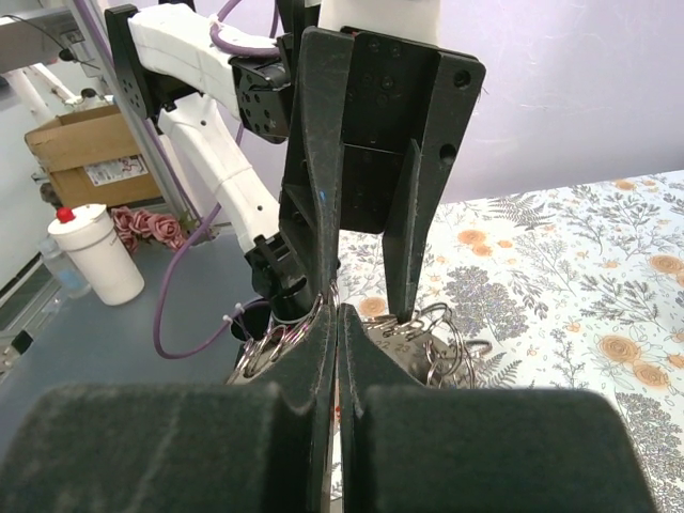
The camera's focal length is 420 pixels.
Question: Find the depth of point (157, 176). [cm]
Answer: 77.9

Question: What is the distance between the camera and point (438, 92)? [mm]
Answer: 181

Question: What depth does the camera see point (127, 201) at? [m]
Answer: 0.943

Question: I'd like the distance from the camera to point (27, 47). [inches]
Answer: 33.9

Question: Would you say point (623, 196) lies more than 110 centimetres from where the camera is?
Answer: no

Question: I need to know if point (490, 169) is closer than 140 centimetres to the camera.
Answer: yes

